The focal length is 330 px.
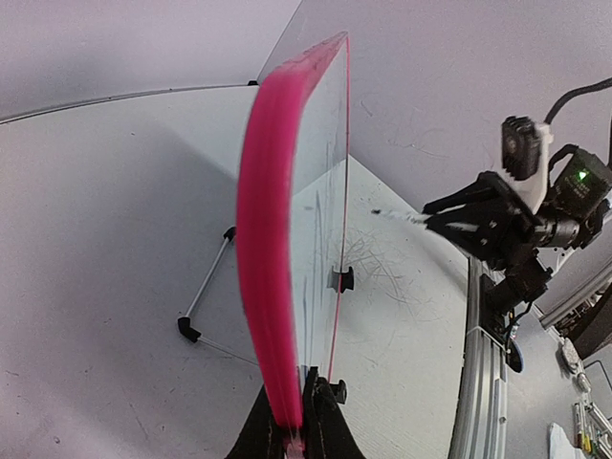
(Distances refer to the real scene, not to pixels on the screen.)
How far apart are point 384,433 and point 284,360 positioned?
32.8 cm

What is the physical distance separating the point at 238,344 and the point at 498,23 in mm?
780

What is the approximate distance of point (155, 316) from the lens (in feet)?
0.872

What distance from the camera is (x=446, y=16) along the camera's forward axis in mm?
579

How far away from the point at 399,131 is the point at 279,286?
2.515 ft

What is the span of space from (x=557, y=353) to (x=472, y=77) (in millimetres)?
753

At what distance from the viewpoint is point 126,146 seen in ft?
1.303

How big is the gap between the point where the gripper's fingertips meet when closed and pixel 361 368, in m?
0.283

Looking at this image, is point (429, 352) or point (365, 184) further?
point (365, 184)

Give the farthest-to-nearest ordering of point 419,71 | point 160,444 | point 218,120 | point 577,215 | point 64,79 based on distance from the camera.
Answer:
point 419,71 > point 218,120 > point 64,79 > point 577,215 > point 160,444

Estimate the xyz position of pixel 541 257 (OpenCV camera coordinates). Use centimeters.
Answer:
(44.9, 6.3, 48.2)

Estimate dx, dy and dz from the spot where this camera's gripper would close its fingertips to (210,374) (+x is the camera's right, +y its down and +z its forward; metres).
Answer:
(-0.076, 0.079, 0.162)

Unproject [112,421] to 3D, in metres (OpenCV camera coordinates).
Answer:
(-0.138, 0.147, 0.184)

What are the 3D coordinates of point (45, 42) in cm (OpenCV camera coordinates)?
(-34.7, -24.8, 30.4)

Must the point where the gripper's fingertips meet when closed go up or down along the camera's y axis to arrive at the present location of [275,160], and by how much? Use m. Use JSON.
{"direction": "up", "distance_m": 0.059}

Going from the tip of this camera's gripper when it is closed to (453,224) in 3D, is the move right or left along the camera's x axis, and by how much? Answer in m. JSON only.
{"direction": "right", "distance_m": 0.143}

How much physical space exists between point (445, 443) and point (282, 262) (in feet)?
1.384

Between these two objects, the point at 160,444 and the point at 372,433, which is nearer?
the point at 160,444

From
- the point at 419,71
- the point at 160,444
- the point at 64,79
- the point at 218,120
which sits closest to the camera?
the point at 160,444

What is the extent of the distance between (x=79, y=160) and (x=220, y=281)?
23.4cm

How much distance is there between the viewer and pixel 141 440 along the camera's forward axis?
18.6 cm

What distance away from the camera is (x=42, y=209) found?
26.6 cm

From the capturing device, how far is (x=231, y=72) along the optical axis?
0.730m

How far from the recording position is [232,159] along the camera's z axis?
50.5 centimetres

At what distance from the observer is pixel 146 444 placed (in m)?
0.186

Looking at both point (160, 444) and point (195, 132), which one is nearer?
point (160, 444)

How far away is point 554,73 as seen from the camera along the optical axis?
0.505m
